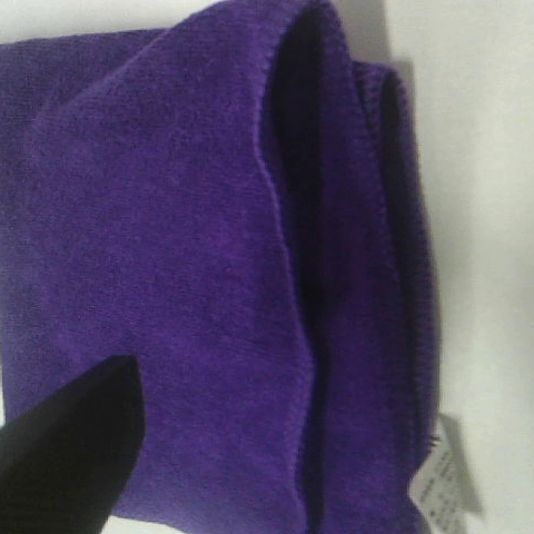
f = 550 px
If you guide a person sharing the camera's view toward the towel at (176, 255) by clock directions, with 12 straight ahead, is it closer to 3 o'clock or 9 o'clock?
9 o'clock.
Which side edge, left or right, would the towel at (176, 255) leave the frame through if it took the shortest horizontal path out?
Left.
